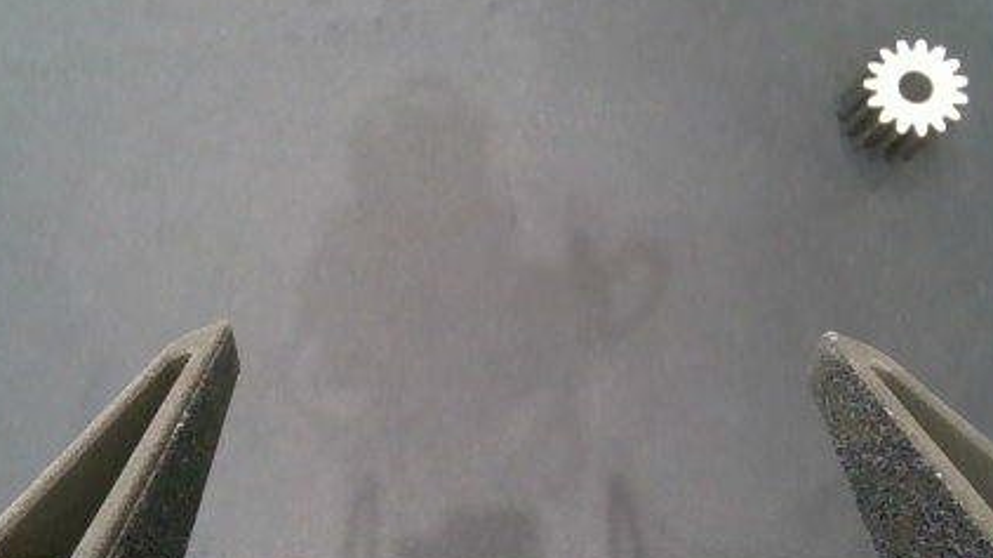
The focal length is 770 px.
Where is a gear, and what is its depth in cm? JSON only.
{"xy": [902, 102], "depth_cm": 31.3}
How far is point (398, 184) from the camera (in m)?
0.338
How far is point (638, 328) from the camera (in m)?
0.328
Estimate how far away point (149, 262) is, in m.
0.333
